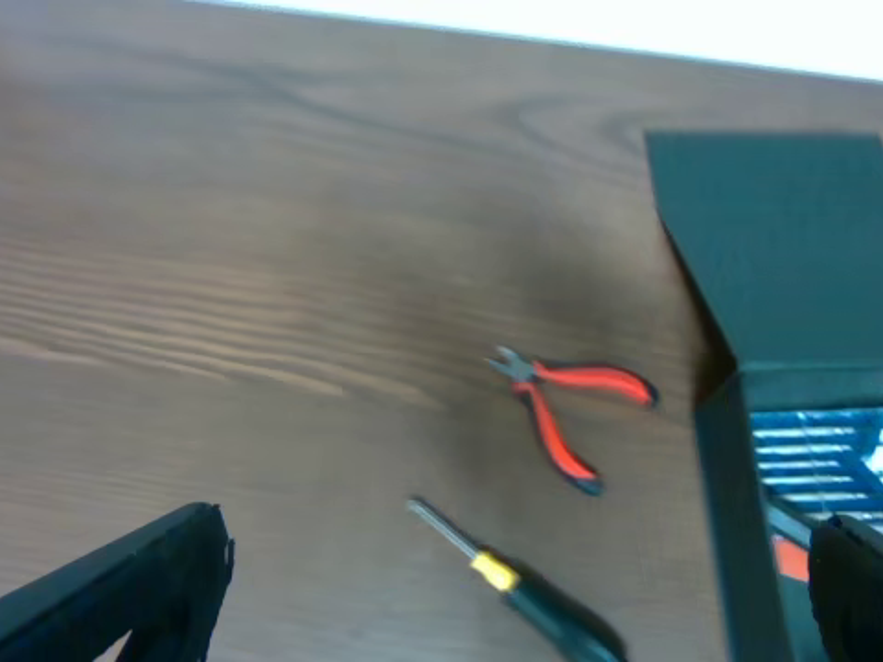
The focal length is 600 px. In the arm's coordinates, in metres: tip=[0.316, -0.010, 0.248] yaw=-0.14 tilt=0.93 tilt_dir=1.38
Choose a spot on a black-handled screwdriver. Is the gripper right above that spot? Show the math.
Black-handled screwdriver: pixel (565, 622)
Going straight down, the gripper lands at: (488, 606)
Offset right in the image ≈ 0.040 m
Offset up in the image ≈ -0.009 m
Image right, in the arm's axes = (cos(yaw), sin(yaw)) = (cos(-0.14), sin(-0.14)) = (0.990, -0.140)
Image up, in the arm's axes = (-sin(yaw), cos(yaw)) = (0.140, 0.990)
Move = offset right × image right + offset up × image up = 0.040 × (0.990, -0.140) + (-0.009) × (0.140, 0.990) = (0.038, -0.015) m
Target = tip + move = (0.316, -0.010) + (0.038, -0.015) = (0.354, -0.025) m
Distance to move = √(0.038² + (-0.015)²) = 0.041 m
Lined up (within 0.02 m)? 0.041 ≥ 0.02, so no
